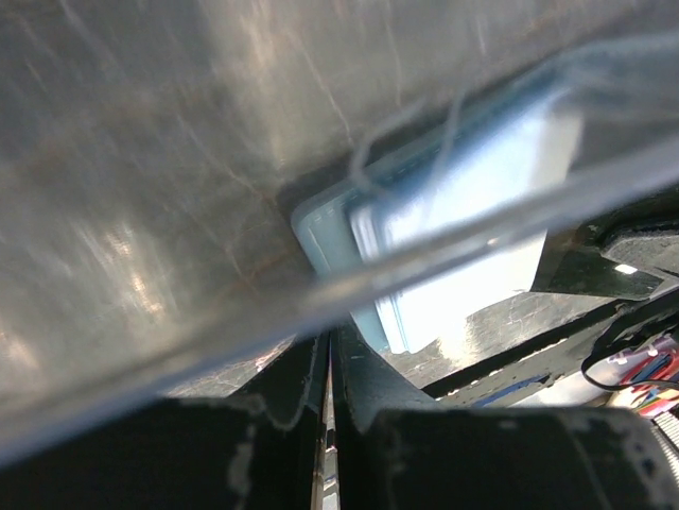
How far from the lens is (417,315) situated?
0.159 metres

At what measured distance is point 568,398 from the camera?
488 millimetres

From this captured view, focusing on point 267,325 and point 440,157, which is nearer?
point 440,157

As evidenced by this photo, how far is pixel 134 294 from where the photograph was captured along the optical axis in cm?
10.6

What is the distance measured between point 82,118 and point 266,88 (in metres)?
0.031

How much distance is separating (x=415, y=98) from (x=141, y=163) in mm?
57

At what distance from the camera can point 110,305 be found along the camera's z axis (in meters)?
0.106

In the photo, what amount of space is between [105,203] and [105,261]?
1.6 centimetres

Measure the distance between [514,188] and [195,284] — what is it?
8.8 cm

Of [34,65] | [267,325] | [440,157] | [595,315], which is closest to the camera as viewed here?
[34,65]

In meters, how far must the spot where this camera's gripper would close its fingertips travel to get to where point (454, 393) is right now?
0.188

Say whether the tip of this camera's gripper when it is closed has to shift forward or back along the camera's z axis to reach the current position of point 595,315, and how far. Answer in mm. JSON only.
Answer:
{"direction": "forward", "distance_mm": 172}

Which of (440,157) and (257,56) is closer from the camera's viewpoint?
(257,56)

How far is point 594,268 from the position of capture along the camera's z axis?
0.521 feet

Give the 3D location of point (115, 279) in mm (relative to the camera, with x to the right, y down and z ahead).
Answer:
(-49, 5, 100)

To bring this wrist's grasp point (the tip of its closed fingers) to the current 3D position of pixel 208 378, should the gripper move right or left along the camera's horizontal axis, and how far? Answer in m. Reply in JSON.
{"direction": "left", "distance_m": 0.040}

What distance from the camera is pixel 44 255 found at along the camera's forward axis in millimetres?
88

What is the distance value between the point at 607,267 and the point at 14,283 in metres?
0.172

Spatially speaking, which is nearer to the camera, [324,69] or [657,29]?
[324,69]

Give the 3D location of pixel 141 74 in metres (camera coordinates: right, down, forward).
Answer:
(-0.031, -0.028, 0.071)

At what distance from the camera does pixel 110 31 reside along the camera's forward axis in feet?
0.212

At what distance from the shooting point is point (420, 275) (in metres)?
0.141

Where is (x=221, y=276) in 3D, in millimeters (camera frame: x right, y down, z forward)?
(-30, 5, 115)

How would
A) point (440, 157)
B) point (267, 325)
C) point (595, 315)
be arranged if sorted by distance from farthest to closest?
point (595, 315) > point (267, 325) > point (440, 157)

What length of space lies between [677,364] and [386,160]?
59.8 cm

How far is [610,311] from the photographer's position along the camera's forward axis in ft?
1.076

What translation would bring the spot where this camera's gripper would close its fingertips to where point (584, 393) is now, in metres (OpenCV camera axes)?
(0.270, 0.132, 0.350)
